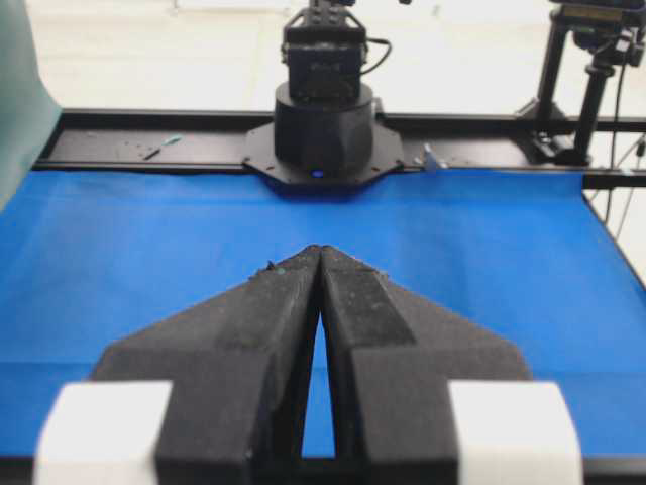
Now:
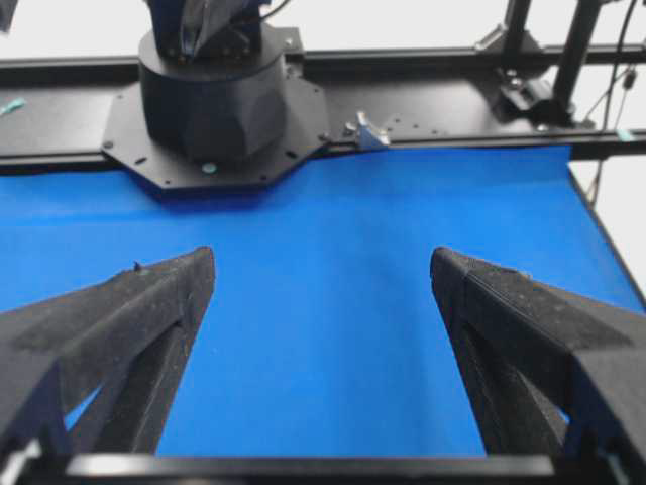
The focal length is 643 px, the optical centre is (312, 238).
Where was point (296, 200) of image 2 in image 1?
[377, 199]
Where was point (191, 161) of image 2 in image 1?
[305, 169]
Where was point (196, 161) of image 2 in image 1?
[308, 169]
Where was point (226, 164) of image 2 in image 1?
[329, 171]
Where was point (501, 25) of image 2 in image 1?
[534, 98]
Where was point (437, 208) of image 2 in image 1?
[480, 210]
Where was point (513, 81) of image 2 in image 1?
[544, 139]
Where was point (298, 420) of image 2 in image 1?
hidden
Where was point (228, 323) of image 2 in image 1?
hidden
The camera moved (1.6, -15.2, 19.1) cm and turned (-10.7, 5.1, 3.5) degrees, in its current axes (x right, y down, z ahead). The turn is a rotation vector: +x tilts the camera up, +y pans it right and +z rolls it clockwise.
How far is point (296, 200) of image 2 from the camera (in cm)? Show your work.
In image 1: (377, 199)
Lens distortion: small
With the camera's turn undone = (377, 199) rotated by (10.7, -5.1, -3.5) degrees = (314, 74)
Shift in y = 74 − 200 = -126 px
Pixels from centre = 74 − 238 = -164 px
Depth = (focal length × move down − pixels from centre × move ahead) / shift = (643 × (-15.2) − (-164) × 19.1) / (-126) = (-9773.6 − (-3132.4)) / (-126) = -6641.2 / (-126) = 52.7 cm
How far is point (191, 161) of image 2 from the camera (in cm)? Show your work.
In image 1: (305, 169)
Lens distortion: small
With the camera's turn undone = (305, 169) rotated by (10.7, -5.1, -3.5) degrees = (238, 45)
Shift in y = 45 − 161 = -116 px
Pixels from centre = 45 − 238 = -193 px
Depth = (focal length × move down − pixels from centre × move ahead) / shift = (643 × (-15.2) − (-193) × 19.1) / (-116) = (-9773.6 − (-3686.3)) / (-116) = -6087.3 / (-116) = 52.5 cm
